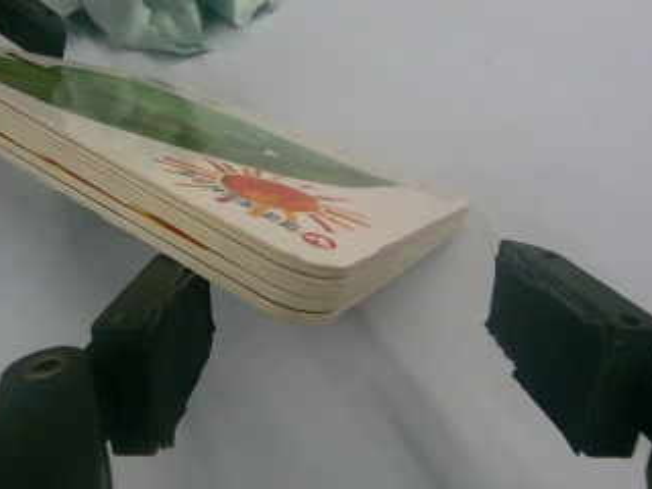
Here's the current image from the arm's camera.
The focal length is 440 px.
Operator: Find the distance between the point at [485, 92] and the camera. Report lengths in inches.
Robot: about 8.9 inches
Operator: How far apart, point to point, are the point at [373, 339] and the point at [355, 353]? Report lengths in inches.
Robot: about 0.3 inches
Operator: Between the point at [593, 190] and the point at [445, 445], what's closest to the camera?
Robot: the point at [445, 445]
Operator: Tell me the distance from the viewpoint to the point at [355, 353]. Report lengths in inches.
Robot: about 6.3 inches
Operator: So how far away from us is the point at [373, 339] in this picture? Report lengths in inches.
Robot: about 6.4 inches
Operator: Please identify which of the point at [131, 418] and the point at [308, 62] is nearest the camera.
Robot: the point at [131, 418]
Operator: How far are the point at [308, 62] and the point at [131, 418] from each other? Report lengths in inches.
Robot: about 9.2 inches
